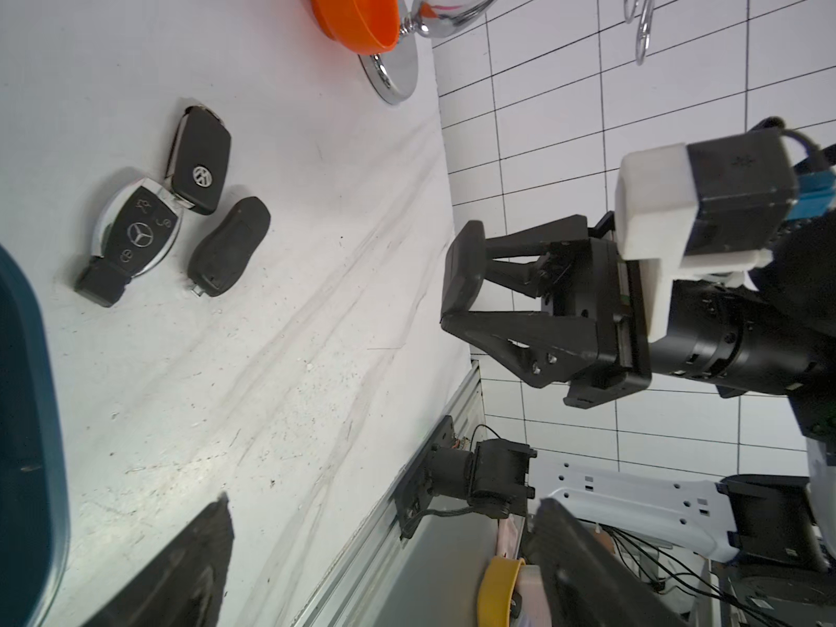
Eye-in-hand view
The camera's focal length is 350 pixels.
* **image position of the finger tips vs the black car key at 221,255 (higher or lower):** Lower.
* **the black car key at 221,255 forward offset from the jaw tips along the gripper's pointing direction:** 184 mm.
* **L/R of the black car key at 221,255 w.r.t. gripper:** Left.
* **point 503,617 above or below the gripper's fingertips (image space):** Below.
